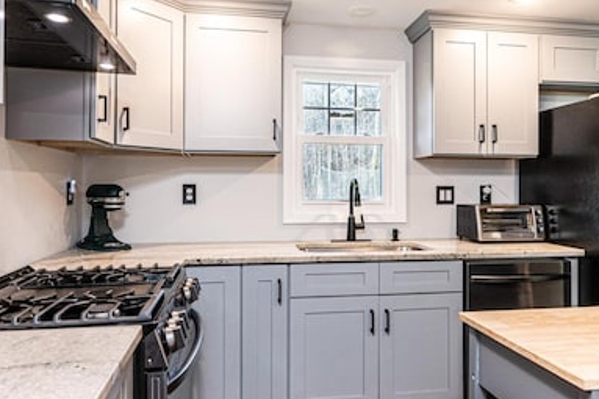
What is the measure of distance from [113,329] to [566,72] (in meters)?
2.94

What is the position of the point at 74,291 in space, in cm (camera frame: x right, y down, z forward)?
(-74, 30, 153)

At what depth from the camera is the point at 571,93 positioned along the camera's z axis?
9.98ft

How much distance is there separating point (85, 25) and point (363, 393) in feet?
6.68

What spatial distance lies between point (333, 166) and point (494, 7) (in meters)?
1.34

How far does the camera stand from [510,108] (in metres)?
2.77

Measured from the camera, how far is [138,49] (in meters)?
2.22

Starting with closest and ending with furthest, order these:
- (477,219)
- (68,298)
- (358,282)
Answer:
(68,298) < (358,282) < (477,219)

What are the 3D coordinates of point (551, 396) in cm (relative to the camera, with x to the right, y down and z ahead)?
(61, 48, 112)

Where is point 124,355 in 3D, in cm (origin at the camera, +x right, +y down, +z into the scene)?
(-37, 33, 99)

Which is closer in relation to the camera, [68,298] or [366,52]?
[68,298]

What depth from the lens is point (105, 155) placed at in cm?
268

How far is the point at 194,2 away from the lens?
246 centimetres

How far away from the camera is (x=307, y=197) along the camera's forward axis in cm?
294

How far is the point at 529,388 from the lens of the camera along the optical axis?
46.9 inches

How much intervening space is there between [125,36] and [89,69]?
1.28 feet

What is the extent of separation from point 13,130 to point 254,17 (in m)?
1.36

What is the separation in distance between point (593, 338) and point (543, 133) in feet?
6.48

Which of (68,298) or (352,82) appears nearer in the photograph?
(68,298)

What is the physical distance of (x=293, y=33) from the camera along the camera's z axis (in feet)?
9.44

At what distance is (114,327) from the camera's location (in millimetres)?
1162

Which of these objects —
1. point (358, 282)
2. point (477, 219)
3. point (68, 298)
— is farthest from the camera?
point (477, 219)

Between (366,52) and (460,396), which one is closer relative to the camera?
(460,396)
